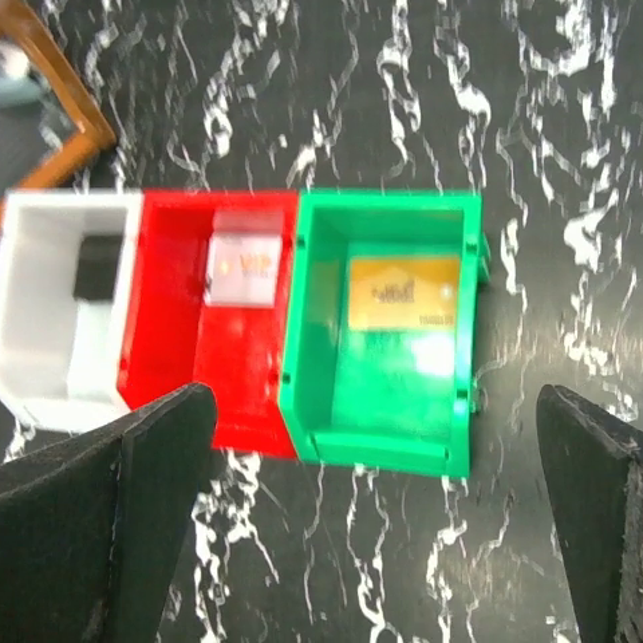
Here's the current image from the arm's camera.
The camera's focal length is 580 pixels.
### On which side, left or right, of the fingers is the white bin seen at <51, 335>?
Left

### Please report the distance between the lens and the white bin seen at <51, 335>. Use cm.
47.8 centimetres

